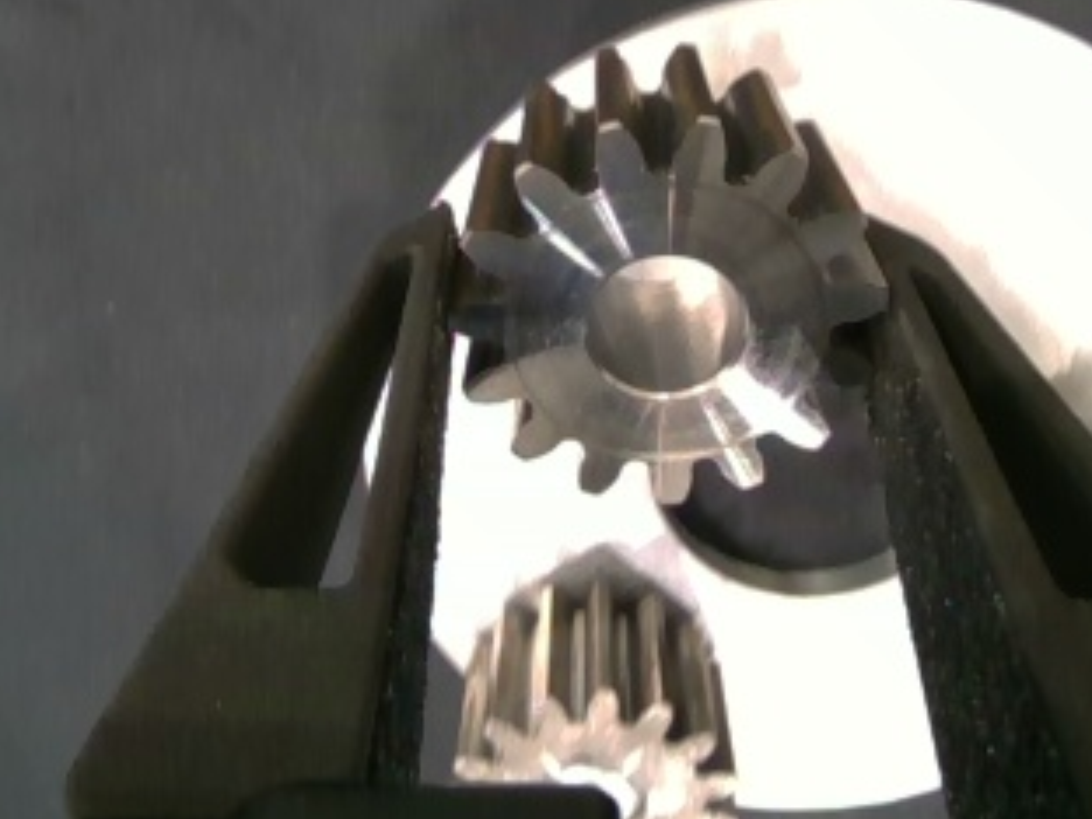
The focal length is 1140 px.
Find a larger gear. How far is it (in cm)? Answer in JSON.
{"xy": [670, 229], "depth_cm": 10.5}
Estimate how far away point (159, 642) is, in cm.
7.3
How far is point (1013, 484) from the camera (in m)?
0.095
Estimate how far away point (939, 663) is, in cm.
9.4
